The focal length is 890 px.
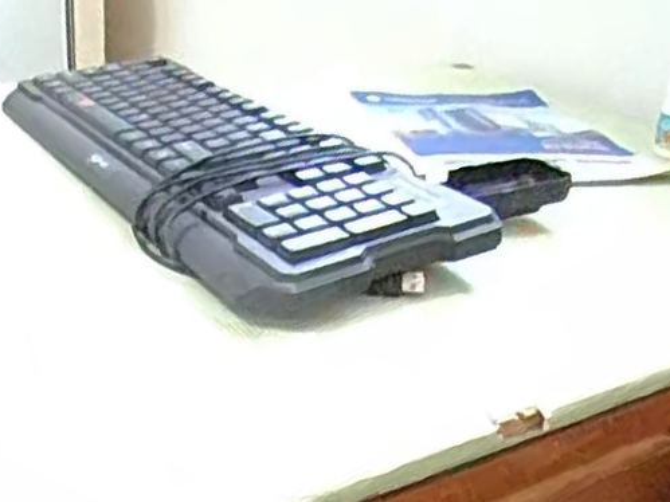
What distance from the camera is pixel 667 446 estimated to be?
47.2 cm

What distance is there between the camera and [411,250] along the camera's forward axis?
0.47 meters

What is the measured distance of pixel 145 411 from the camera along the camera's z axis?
2.295ft

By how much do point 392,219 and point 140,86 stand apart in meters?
0.33

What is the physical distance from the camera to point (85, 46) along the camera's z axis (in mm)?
1785

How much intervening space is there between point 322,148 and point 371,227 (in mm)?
126

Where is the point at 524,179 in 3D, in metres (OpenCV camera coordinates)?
(0.131, -0.050, 0.612)

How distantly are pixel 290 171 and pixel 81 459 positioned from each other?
0.30 meters

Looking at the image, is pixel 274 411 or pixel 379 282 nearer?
pixel 379 282

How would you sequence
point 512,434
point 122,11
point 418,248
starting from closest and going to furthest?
1. point 512,434
2. point 418,248
3. point 122,11

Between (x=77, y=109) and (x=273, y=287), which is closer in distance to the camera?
(x=273, y=287)

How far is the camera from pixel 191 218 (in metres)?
0.49

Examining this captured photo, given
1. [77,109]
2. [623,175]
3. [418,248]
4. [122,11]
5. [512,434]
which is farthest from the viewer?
[122,11]

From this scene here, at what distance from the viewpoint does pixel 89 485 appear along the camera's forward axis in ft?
2.22

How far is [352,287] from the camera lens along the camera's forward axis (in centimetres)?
45.0

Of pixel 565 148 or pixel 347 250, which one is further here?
pixel 565 148

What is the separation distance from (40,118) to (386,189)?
0.32 meters

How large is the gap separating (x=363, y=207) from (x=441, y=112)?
39.6 centimetres

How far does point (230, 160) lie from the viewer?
21.93 inches

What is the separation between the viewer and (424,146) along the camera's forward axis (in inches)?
29.45

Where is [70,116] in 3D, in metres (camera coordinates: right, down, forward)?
(-0.197, -0.100, 0.667)

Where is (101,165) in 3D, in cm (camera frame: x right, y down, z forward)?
(-15.4, -5.6, 59.2)

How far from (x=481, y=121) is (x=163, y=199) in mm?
410
